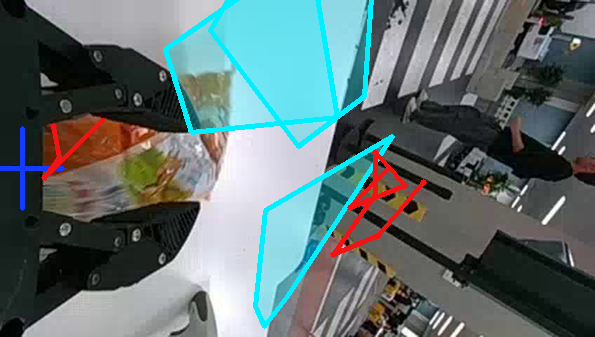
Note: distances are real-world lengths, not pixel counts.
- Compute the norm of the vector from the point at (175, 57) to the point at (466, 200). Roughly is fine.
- I get 2.8 meters.
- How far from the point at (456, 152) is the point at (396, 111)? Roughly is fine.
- Roughly 7.2 meters in a straight line.
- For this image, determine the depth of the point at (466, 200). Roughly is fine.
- That's 2.5 meters.
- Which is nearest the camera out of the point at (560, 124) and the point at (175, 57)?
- The point at (175, 57), I think.
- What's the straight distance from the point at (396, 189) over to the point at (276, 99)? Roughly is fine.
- About 2.2 meters apart.
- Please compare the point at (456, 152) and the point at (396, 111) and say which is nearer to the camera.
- The point at (396, 111) is closer to the camera.
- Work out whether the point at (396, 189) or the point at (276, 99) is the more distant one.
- The point at (396, 189) is farther.
